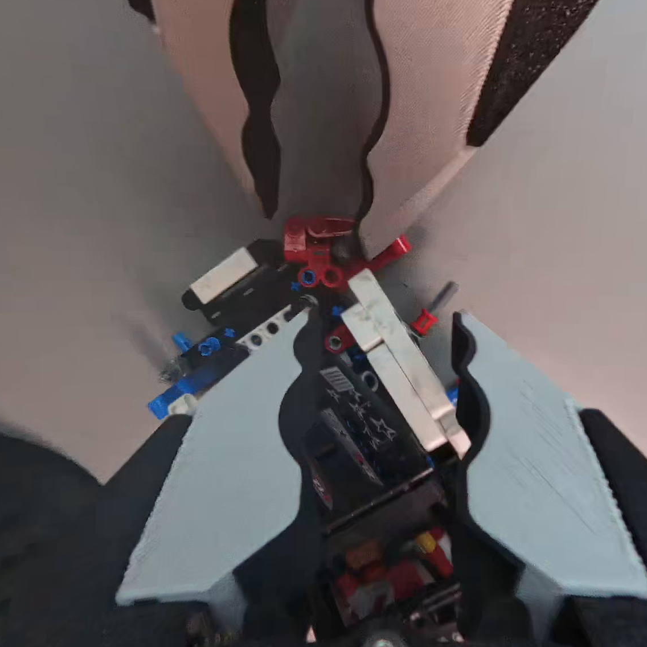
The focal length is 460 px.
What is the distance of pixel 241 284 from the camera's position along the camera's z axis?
6.77 inches

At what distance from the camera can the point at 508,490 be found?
0.071 m

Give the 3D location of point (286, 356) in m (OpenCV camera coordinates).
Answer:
(-0.008, 0.008, 0.111)

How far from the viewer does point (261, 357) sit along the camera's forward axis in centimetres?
11.3

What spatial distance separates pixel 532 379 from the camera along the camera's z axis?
96 millimetres

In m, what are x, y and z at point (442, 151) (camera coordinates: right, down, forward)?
(0.028, -0.039, 0.106)

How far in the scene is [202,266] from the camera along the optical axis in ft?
0.647

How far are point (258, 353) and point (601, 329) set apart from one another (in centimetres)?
14.0

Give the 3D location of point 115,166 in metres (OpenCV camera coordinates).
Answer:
(-0.077, -0.059, 0.195)

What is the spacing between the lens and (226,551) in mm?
67

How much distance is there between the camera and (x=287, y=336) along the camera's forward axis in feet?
0.394

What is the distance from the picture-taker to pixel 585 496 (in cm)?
6.8

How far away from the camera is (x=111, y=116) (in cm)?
19.1
